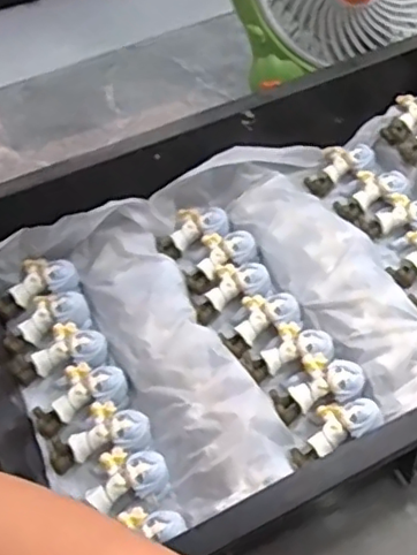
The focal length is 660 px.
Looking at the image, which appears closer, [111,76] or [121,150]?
[121,150]

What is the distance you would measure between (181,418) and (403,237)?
22.8cm

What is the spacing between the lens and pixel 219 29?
80.7 cm

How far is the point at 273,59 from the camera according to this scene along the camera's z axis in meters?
0.629

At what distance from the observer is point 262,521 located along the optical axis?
0.320 meters

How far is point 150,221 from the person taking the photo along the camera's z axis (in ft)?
1.779

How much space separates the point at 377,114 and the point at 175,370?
292mm

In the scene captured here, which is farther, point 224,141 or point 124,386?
point 224,141

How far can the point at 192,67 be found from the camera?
30.09 inches

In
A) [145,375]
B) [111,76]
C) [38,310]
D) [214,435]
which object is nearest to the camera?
[214,435]

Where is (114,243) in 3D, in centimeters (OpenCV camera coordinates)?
(-7.2, -2.6, 53.9)

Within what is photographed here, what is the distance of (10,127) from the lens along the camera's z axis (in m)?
0.809

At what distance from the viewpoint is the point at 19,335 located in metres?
0.527

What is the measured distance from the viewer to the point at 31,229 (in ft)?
1.779

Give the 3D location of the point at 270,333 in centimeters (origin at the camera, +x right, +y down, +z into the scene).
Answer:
(4.5, 4.1, 48.0)

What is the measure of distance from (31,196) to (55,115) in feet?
0.978

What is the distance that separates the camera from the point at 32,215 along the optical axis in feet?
1.760

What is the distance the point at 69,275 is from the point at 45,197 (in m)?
0.063

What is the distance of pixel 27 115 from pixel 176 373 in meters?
0.481

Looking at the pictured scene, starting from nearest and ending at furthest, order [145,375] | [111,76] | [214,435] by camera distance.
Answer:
1. [214,435]
2. [145,375]
3. [111,76]

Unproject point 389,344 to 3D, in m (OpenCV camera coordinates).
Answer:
(0.123, 0.046, 0.437)

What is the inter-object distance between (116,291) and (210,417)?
0.462 ft

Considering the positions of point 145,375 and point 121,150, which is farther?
point 121,150
